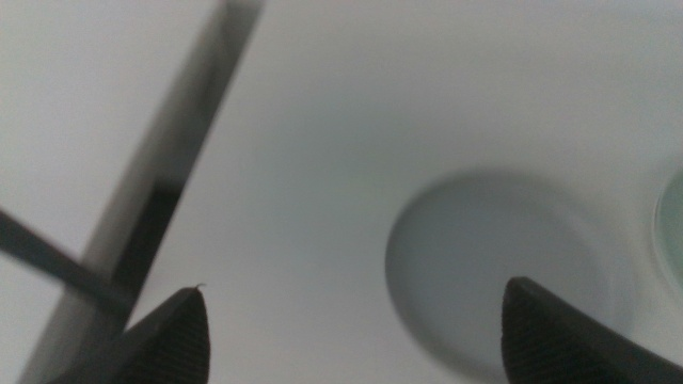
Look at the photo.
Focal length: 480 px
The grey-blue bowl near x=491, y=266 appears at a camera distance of 15 inches.
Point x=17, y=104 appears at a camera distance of 18 inches.
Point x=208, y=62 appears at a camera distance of 21 inches.
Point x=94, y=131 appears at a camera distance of 17 inches.
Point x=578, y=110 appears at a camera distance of 18 inches.
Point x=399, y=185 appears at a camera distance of 16 inches.
